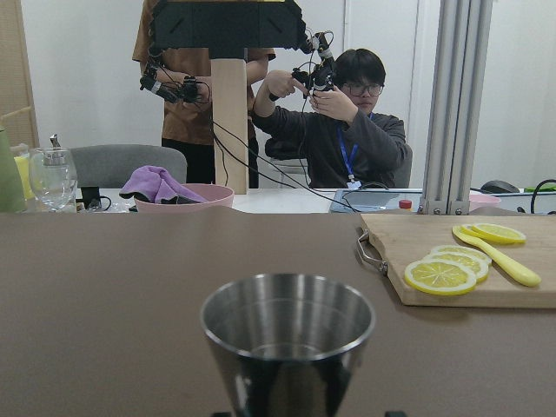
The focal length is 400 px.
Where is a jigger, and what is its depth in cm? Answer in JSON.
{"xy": [287, 334], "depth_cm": 13.2}
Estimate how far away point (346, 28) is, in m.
2.31
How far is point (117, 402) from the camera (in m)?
0.24
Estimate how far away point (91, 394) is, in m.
0.25
